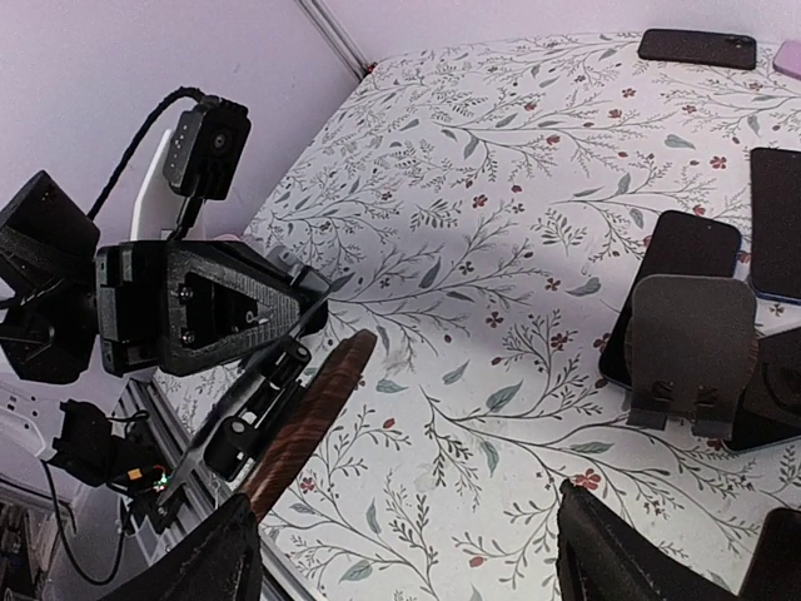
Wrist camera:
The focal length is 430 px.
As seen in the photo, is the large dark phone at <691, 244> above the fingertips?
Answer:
Yes.
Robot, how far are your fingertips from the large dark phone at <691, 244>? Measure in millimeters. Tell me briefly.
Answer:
Looks like 286 mm.
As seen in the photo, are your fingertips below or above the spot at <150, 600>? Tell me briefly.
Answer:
The fingertips appear above the spot at <150, 600> in the photo.
